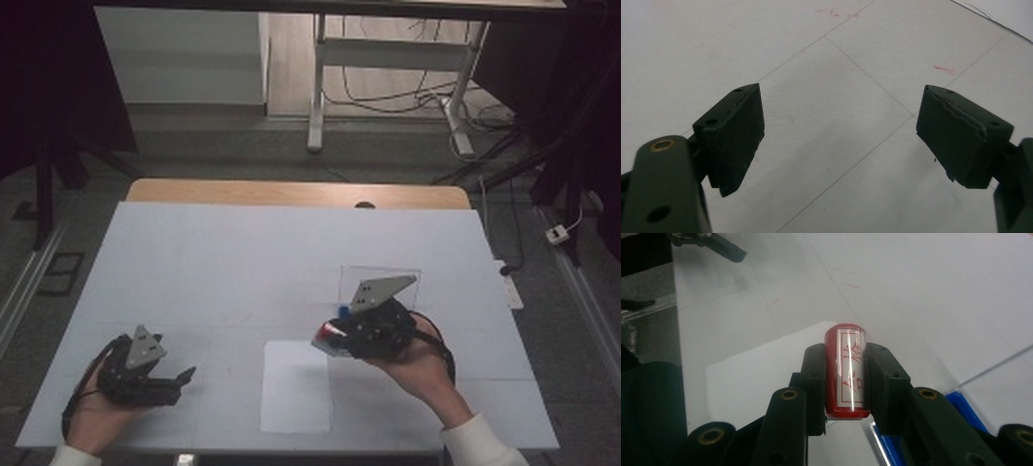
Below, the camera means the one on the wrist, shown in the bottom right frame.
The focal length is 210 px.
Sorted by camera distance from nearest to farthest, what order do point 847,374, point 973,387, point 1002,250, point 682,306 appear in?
point 847,374
point 973,387
point 682,306
point 1002,250

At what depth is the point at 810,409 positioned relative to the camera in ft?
0.253

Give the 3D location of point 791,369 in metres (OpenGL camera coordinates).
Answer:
(-0.035, -0.020, -0.215)

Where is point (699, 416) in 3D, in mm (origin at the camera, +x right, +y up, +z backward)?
(-119, -63, -196)

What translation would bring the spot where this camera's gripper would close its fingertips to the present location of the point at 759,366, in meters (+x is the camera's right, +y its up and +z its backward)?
(-0.078, -0.009, -0.106)

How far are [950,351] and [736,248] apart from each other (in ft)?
0.867

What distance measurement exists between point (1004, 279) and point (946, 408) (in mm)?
299

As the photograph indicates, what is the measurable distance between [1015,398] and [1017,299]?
131 mm

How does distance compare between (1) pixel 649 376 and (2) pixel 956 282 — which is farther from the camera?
(1) pixel 649 376

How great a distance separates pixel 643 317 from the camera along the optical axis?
1067mm

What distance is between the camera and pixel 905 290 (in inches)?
10.36

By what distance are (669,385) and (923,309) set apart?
0.350m

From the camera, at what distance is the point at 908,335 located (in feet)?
0.755

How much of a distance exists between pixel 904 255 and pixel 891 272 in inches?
1.58

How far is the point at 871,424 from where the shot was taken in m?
0.186

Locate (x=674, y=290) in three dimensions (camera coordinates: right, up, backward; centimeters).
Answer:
(-81.9, 31.9, -112.5)

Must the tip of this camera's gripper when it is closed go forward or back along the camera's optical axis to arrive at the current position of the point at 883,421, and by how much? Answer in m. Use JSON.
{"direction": "back", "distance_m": 0.035}

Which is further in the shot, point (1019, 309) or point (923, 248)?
point (923, 248)

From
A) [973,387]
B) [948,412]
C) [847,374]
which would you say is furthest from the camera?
[973,387]

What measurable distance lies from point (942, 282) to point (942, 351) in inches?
4.12

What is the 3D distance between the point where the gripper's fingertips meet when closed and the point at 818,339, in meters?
0.123

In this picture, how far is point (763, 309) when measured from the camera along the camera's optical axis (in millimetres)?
258

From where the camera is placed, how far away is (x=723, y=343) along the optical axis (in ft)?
0.774

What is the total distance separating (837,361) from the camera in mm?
94

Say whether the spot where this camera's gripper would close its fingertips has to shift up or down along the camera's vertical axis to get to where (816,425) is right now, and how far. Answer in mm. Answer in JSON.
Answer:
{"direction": "down", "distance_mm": 20}

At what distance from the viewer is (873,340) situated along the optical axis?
0.229 metres

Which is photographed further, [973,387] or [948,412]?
[973,387]
